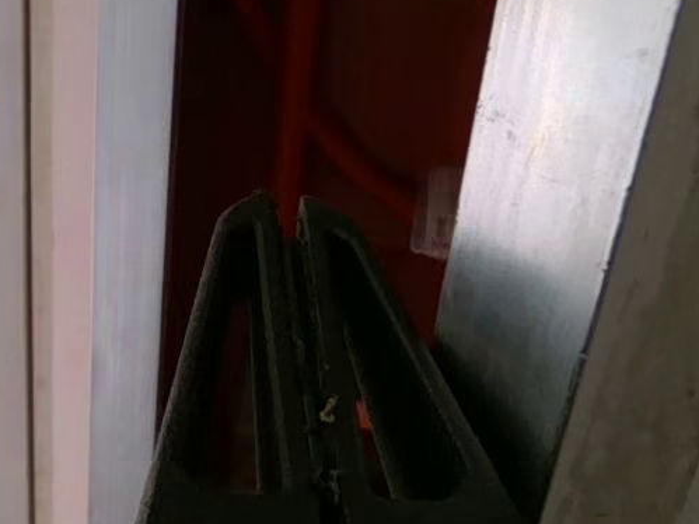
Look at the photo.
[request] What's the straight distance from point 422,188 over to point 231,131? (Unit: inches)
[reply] Around 4.6 inches, point to point.
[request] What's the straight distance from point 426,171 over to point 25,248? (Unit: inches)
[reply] Around 12.8 inches, point to point.
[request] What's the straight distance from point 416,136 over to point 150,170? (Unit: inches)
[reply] Around 8.5 inches, point to point.
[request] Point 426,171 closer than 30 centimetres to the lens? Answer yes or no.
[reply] no
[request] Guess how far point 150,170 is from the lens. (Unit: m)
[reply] 0.431 metres or so.
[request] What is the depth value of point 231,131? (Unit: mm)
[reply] About 544 millimetres from the camera.
